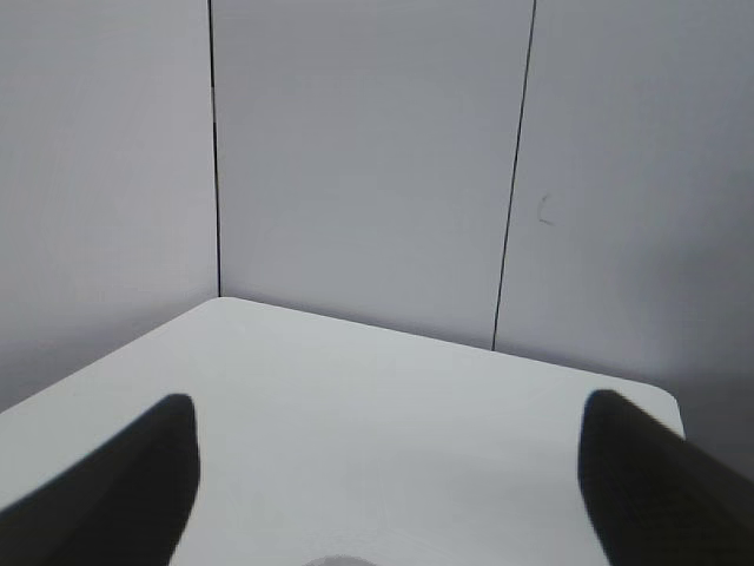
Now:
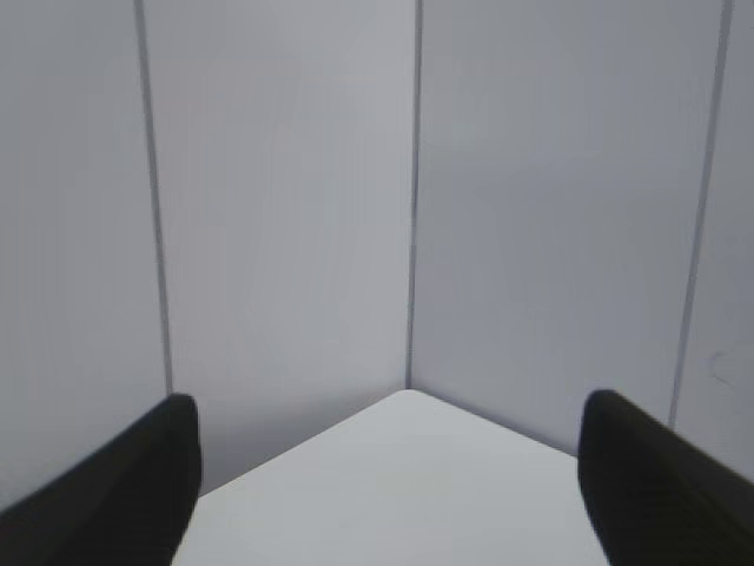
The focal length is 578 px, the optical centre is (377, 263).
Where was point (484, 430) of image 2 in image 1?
[311, 325]
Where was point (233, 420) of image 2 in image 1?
out of view
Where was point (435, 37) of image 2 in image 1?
out of view
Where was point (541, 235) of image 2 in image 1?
[359, 88]
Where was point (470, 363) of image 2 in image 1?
[288, 255]
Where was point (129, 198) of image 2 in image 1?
out of view
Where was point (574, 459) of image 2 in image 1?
[408, 338]
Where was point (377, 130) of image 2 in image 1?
out of view
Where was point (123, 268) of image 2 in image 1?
out of view
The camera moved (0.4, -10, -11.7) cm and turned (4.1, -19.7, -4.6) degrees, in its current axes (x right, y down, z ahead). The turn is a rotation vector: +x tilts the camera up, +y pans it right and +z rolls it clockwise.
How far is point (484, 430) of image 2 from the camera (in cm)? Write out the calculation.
Same point in image 1: (311, 325)
Lens distortion: small
Corrected for the turn = (311, 325) rotated by (-4.1, 19.7, 4.6) degrees = (506, 372)
Parallax in y = 372 − 430 = -58 px
Pixels from centre = 372 − 263 = 109 px
Depth = (focal length × move down − pixels from centre × move ahead) ÷ parallax = (578 × (-10) − 109 × (-11.7)) ÷ (-58) = (-5780 − (-1275.3)) ÷ (-58) = -4504.7 ÷ (-58) = 77.7 cm
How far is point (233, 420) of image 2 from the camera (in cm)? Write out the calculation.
Same point in image 1: out of view, so can't triangulate
Depth ≈ 70.2 cm
